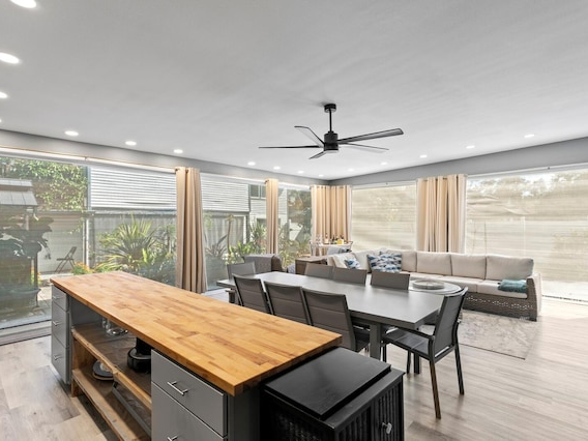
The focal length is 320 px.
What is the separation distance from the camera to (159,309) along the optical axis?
1.86 metres

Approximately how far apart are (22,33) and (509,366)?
4.60 metres

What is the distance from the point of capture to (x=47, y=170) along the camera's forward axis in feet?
15.2

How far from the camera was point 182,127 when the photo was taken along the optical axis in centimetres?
416

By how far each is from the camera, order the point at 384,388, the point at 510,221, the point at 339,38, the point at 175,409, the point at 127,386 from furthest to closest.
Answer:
the point at 510,221 → the point at 339,38 → the point at 127,386 → the point at 175,409 → the point at 384,388

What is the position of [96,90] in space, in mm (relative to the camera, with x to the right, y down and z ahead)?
(-1781, -1176, 2968)

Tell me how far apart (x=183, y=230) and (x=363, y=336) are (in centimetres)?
427

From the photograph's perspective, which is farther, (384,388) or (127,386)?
(127,386)

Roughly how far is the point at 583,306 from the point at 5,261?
831cm

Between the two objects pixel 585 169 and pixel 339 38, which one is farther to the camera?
pixel 585 169

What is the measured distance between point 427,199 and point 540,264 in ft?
7.53

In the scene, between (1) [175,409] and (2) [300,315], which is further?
(2) [300,315]

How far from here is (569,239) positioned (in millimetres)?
5210

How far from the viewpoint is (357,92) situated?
2.99 meters

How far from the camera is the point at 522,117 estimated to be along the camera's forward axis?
147 inches

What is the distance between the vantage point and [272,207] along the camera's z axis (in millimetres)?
7453

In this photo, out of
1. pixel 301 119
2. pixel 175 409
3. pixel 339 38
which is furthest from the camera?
pixel 301 119

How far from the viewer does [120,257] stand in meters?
5.41

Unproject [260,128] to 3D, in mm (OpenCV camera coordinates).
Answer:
(-430, -1179, 4165)

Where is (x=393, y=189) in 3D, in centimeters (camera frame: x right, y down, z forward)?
(243, -74, 779)

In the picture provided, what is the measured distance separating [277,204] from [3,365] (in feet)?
17.6

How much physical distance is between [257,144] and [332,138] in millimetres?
1869

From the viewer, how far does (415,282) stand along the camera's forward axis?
125 inches
